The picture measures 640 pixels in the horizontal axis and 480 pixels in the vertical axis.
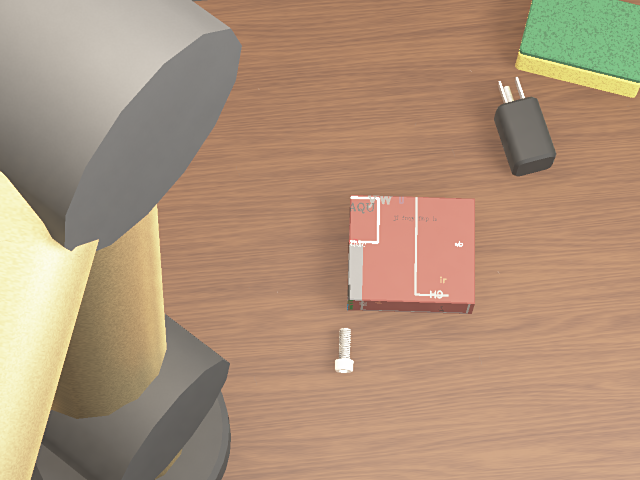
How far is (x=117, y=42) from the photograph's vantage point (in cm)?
56.7

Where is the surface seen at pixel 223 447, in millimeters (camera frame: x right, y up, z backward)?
(-63, -135, -1084)

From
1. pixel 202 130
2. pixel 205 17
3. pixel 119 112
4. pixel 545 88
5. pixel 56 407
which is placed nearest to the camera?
pixel 119 112

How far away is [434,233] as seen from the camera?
114.0 cm

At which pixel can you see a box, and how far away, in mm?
(411, 254), 1135 mm

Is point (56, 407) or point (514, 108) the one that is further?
point (514, 108)

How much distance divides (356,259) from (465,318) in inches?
3.43

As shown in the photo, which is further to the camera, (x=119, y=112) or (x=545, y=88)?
(x=545, y=88)

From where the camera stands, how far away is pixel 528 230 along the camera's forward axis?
46.01 inches

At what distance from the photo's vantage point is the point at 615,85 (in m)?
1.189

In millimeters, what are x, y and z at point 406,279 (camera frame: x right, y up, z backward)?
(59, -27, -1130)

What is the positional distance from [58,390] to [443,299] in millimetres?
343

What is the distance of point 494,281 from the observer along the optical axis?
45.52 inches

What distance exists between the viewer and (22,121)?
56.8 cm

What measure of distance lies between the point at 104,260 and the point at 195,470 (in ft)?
1.293

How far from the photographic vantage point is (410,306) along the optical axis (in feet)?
3.724

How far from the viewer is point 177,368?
90.5cm

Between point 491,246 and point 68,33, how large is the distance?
0.636m
